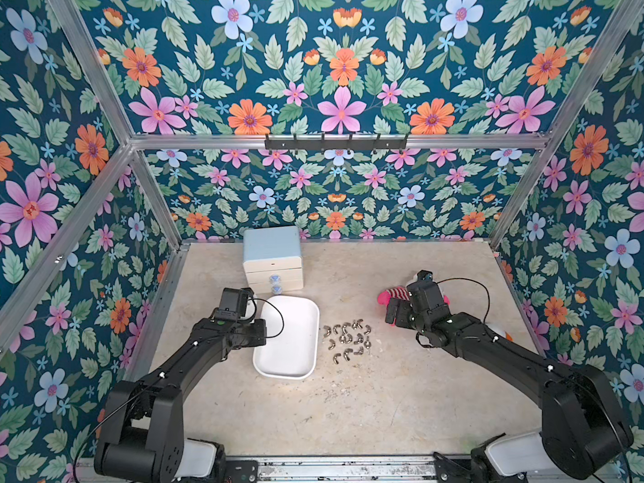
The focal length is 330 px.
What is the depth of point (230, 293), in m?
0.718
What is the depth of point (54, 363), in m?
0.722
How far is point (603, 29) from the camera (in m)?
0.756
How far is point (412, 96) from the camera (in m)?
0.867
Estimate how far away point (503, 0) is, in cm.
71.0
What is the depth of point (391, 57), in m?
0.796
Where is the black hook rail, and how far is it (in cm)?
(295, 144), 93.9 cm
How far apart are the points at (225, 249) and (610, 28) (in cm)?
118.6
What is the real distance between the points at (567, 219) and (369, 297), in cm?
58.8
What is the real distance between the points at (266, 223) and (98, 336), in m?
0.620
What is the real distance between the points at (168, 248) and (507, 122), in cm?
117.2
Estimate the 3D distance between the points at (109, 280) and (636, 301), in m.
1.266
